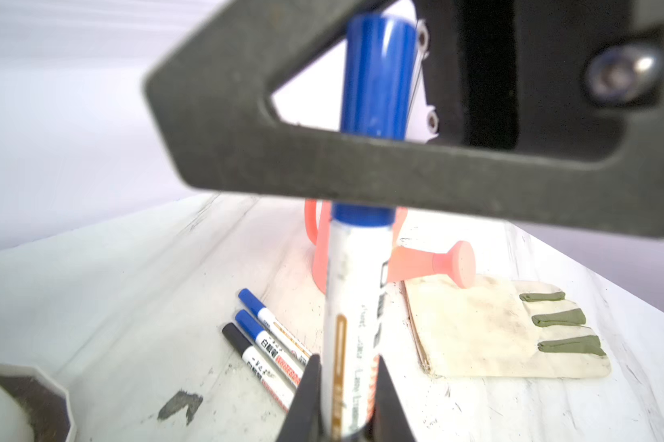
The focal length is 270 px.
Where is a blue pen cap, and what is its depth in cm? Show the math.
Pixel: (244, 319)
Endpoints: (237, 312), (258, 334)
Size in pixels = √((258 − 237)² + (334 − 312)²) = 30 px
Real size ≈ 3.2 cm
Distance from the camera = focal length × real size / size in pixels = 270 × 3.2 / 30 = 28.8 cm
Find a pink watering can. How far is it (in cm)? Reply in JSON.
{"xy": [411, 263], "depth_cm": 28.8}
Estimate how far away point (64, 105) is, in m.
0.291
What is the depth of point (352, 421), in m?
0.060
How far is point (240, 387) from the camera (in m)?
0.250
